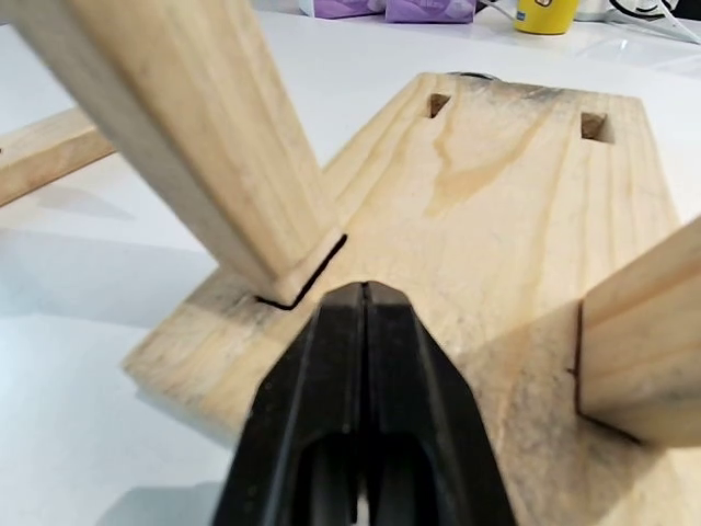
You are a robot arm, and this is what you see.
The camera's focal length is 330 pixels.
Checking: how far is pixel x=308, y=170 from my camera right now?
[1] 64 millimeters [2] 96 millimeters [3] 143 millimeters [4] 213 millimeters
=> 2
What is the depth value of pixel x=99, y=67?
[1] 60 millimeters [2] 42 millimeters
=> 1
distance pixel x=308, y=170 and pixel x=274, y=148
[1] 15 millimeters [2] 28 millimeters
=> 1
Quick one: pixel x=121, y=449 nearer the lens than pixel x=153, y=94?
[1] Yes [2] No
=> 2
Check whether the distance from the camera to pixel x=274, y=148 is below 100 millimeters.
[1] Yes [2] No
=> 1
